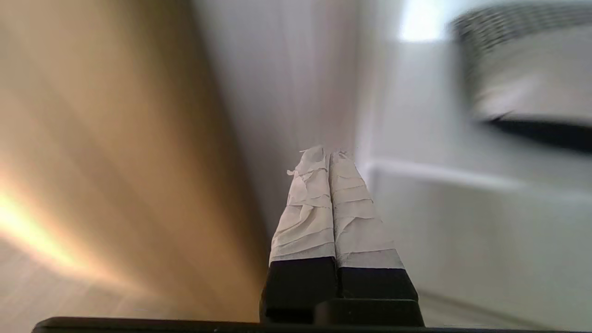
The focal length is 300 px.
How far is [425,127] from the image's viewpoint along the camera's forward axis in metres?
0.569

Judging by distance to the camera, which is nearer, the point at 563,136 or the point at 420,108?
the point at 563,136

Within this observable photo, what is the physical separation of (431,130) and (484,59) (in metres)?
0.179

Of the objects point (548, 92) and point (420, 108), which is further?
point (420, 108)

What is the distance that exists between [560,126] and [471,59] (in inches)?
10.19

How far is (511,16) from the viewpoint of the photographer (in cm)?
63.5

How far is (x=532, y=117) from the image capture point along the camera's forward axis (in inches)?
16.98

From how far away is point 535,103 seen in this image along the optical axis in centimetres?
43.4

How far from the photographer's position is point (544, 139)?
439 mm

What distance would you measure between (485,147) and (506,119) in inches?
1.94

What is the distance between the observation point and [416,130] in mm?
563

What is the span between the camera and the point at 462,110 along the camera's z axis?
22.90 inches

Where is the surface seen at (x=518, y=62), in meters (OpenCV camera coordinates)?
(0.374, -0.185, 0.498)

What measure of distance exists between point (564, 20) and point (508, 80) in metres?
0.295

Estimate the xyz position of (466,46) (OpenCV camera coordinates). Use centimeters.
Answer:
(37.4, -27.6, 64.9)

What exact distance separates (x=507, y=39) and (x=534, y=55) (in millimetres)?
111

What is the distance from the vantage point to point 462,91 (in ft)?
2.041

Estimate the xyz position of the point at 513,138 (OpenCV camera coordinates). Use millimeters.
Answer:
(342, -53, 467)

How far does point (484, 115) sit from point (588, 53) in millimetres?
218

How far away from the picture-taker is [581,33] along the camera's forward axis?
52.7cm
